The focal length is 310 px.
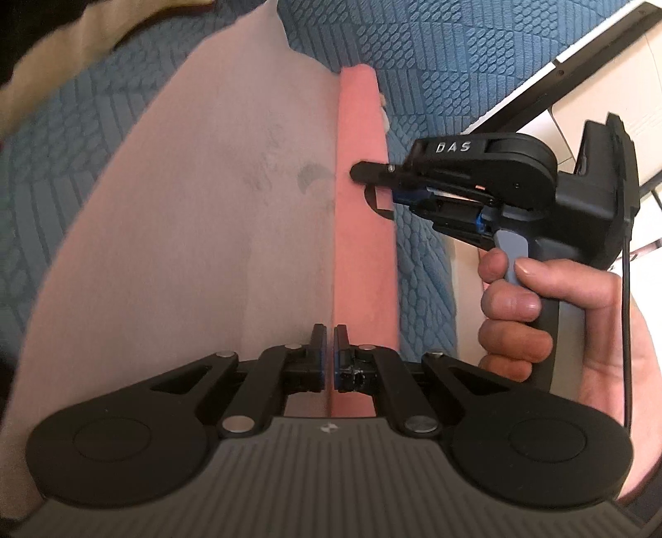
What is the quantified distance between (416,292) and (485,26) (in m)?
0.341

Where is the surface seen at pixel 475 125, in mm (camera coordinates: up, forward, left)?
(211, 393, -199)

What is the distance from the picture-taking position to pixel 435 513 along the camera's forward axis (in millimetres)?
38

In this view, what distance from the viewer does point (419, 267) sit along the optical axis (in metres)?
0.315

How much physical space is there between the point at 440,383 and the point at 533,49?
432 millimetres

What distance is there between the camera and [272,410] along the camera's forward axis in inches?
2.88

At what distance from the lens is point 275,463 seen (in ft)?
0.166

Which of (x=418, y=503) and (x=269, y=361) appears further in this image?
(x=269, y=361)

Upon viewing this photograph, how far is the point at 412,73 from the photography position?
1.134 ft

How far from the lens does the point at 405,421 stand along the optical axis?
0.207 ft

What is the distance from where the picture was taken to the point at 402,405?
2.76 inches

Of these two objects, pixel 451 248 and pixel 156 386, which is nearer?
pixel 156 386

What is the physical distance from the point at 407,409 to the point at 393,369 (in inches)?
0.95

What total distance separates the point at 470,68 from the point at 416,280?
0.945 ft

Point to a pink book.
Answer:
(360,231)

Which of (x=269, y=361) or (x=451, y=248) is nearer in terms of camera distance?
(x=269, y=361)

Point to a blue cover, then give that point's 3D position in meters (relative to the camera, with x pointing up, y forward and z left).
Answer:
[413, 54], at (0.273, 0.323, -0.096)

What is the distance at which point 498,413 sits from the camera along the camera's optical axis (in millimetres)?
61

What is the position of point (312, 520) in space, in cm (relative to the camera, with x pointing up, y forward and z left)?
(-3.9, 3.8, 0.4)
